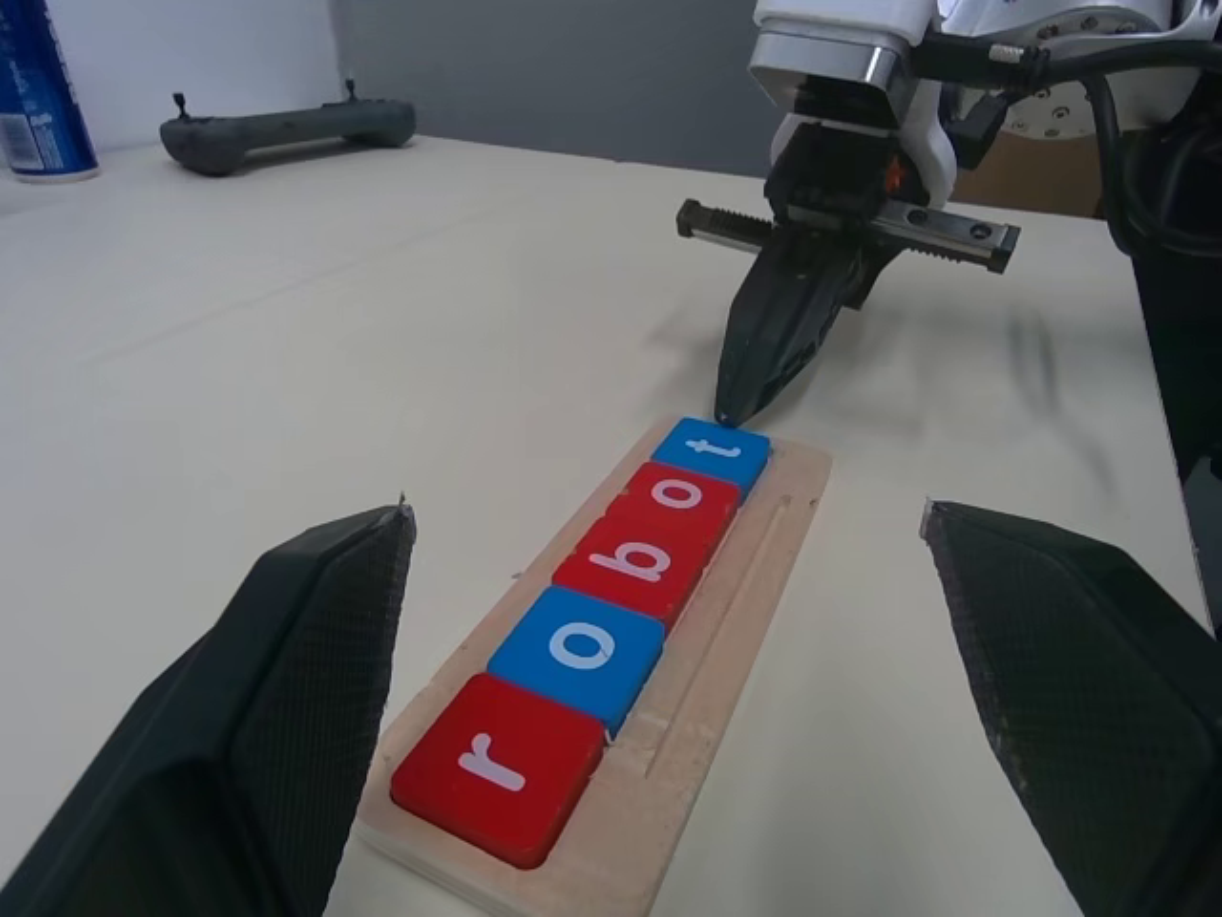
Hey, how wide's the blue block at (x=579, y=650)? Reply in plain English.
Edge to edge, the blue block at (x=579, y=650) spans 3.2 cm.
